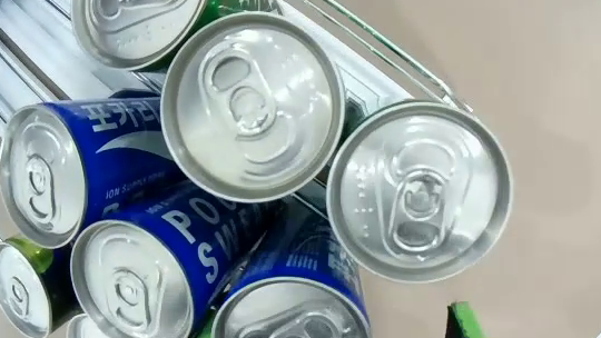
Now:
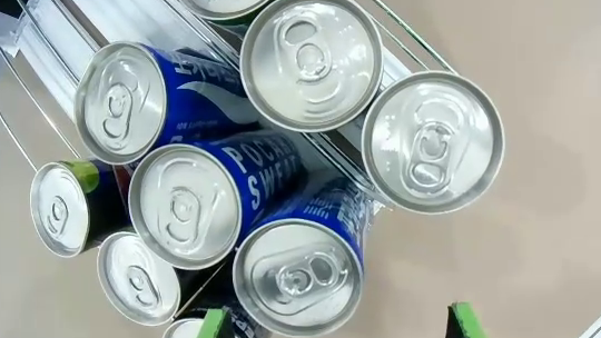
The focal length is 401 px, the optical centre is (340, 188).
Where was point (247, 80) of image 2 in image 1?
[174, 143]
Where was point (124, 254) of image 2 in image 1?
[92, 334]
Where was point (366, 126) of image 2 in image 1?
[331, 186]
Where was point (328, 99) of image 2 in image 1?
[278, 156]
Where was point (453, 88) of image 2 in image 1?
[439, 120]
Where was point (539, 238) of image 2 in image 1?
[548, 241]
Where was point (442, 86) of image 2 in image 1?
[425, 119]
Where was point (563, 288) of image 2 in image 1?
[578, 289]
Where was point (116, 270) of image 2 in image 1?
out of view
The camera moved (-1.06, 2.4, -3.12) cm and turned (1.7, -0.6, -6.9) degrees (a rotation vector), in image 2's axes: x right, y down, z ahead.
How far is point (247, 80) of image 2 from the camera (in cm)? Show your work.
In image 1: (174, 143)
Lens distortion: too large to triangulate
Depth by eye ≈ 14.0 cm
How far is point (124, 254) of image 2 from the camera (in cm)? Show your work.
In image 1: (92, 334)
Lens distortion: too large to triangulate
Depth by eye ≈ 17.9 cm
